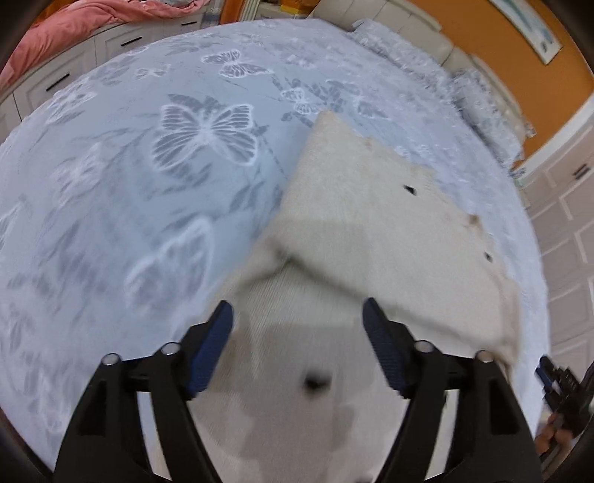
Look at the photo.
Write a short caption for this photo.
Gripper reaching over a cream garment
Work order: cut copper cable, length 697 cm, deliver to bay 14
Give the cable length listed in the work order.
697 cm
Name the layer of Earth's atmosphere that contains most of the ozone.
The stratosphere
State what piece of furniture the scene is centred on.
A bed
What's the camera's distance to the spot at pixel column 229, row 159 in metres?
0.199
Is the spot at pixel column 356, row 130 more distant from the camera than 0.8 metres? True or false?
False
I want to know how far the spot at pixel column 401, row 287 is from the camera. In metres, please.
0.194
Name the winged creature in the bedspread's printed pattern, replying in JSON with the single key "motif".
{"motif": "butterfly"}
